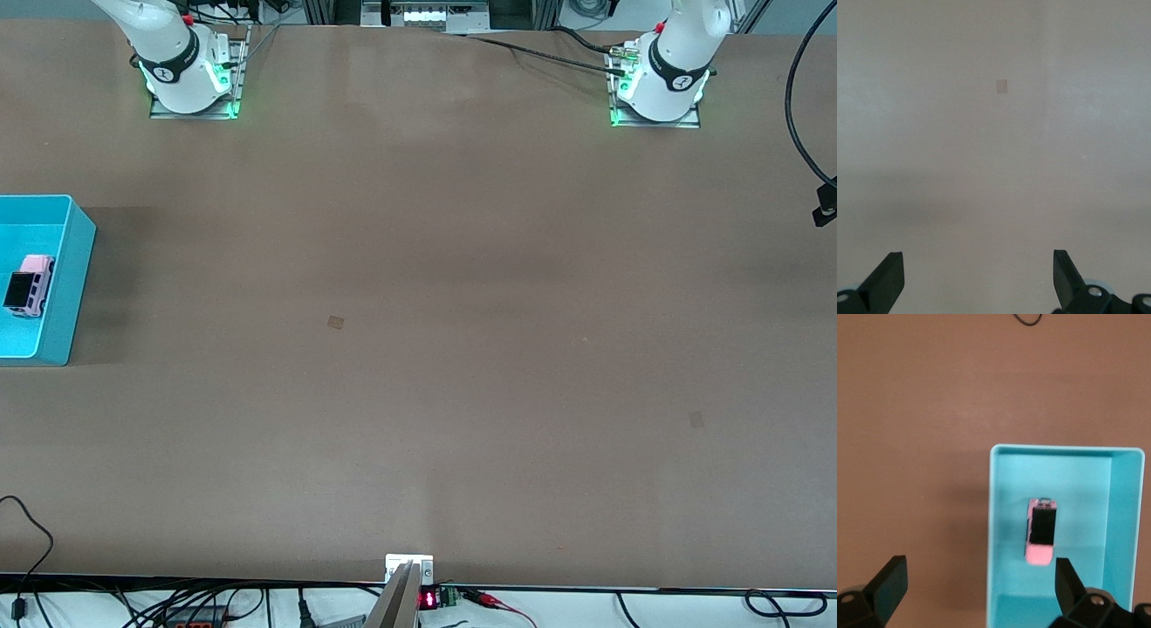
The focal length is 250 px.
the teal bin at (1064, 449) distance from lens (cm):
40.5
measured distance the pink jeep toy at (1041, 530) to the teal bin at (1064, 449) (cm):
15.1
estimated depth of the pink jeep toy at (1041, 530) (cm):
45.3
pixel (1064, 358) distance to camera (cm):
47.5
